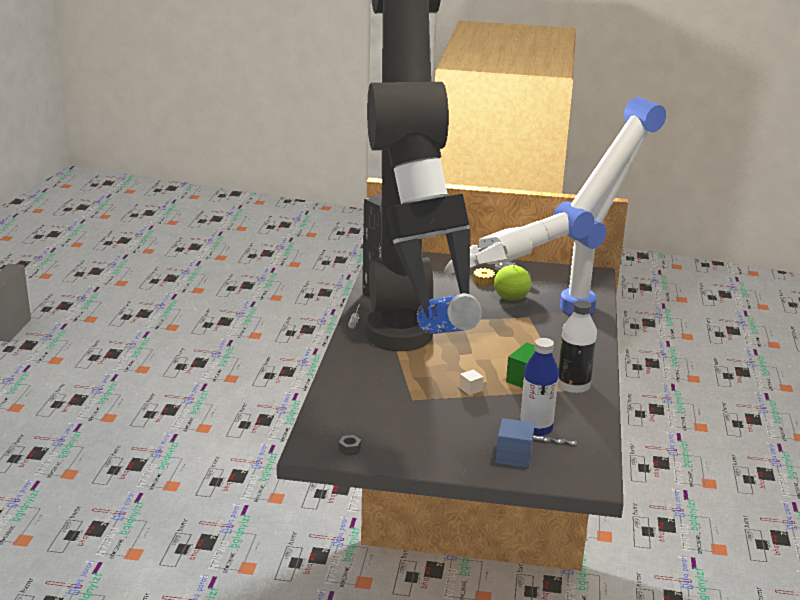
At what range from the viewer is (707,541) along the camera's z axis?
3.031 metres

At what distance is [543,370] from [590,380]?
8.47 inches

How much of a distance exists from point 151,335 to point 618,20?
6.797ft

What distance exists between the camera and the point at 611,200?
2.244 meters

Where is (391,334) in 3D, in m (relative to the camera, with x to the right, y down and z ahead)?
(-0.016, 0.064, 2.157)

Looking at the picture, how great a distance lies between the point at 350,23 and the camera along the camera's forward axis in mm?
4669

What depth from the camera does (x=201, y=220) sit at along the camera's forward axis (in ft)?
15.888

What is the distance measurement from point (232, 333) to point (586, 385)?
211.8 centimetres

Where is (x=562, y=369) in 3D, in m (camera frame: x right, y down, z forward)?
(0.288, 0.123, 2.051)

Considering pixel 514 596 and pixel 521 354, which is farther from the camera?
pixel 514 596

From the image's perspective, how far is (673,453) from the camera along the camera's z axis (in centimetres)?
339.3

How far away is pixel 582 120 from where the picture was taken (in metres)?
4.546

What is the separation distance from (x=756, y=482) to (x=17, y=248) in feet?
9.509

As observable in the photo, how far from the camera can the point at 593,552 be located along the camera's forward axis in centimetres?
297.7

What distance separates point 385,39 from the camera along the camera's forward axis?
5.994ft

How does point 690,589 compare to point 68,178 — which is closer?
point 690,589
